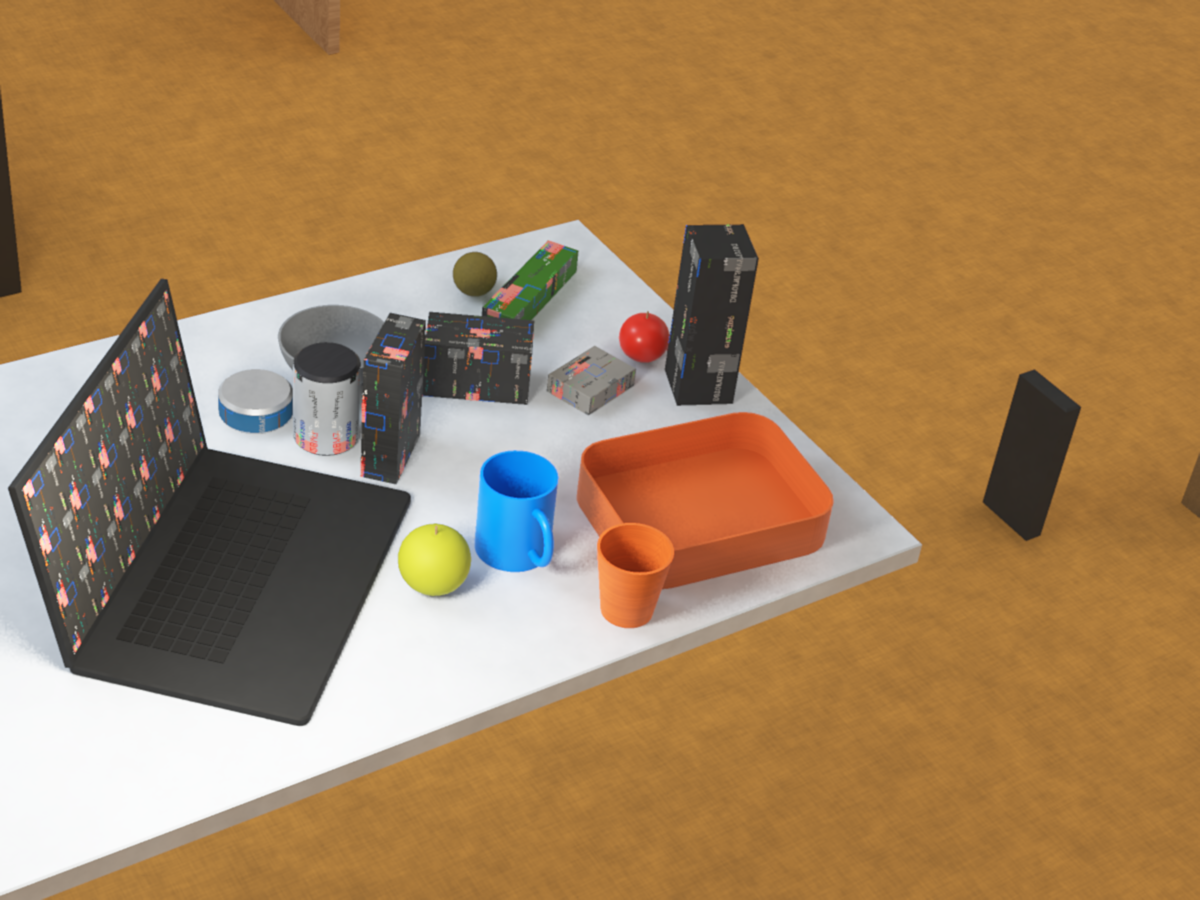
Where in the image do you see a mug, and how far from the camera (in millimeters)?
(520, 519), 2020 millimeters

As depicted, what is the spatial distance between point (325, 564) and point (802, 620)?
58.82 inches

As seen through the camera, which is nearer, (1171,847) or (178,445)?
(178,445)

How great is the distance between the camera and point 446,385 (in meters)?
2.279

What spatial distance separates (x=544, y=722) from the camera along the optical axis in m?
3.122

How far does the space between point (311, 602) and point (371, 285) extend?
23.57 inches

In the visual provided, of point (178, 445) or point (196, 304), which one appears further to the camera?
point (196, 304)

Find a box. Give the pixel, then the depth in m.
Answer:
[591, 380], 2.302 m

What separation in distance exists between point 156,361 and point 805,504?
73.1cm

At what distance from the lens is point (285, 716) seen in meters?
1.860

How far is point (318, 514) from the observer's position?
2090 mm

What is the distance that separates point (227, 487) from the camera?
2108 mm

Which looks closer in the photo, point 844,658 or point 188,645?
point 188,645

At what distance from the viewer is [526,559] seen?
205.8cm

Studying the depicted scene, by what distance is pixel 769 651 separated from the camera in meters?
3.301

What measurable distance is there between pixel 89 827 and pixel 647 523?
2.290 ft

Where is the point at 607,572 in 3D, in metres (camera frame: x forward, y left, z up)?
(1.970, -0.008, -0.124)

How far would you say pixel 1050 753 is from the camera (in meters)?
3.179

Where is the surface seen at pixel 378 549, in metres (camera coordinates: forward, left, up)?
(2.056, 0.234, -0.105)
